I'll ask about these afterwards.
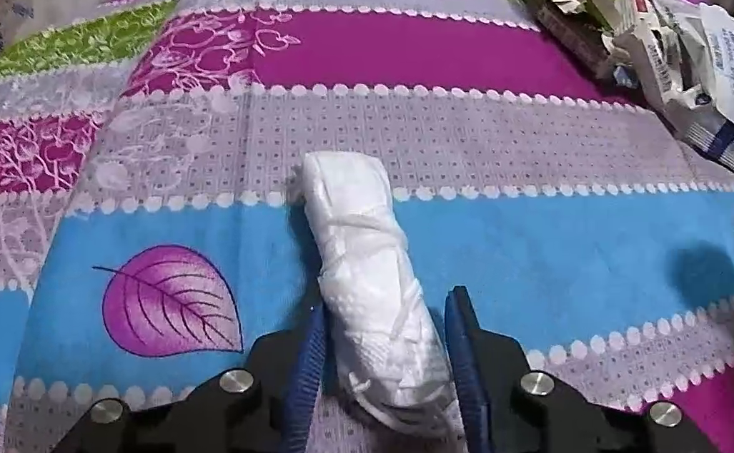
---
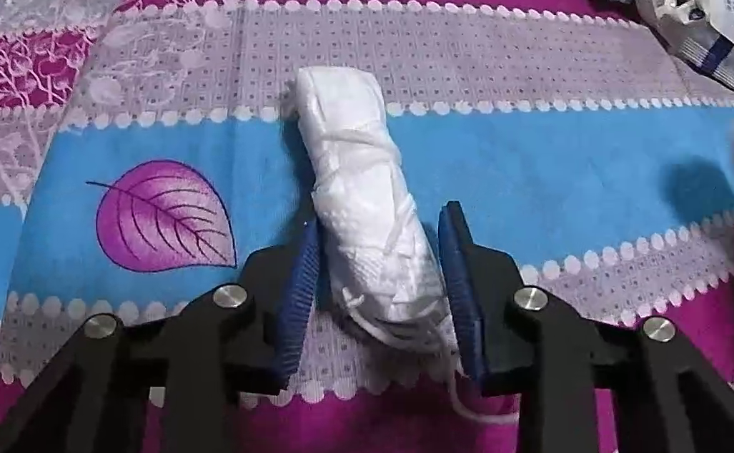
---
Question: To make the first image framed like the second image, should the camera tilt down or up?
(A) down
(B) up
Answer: (A) down

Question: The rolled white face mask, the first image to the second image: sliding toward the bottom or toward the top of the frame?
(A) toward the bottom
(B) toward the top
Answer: (B) toward the top

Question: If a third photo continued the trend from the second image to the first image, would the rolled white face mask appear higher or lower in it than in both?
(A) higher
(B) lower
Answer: (B) lower

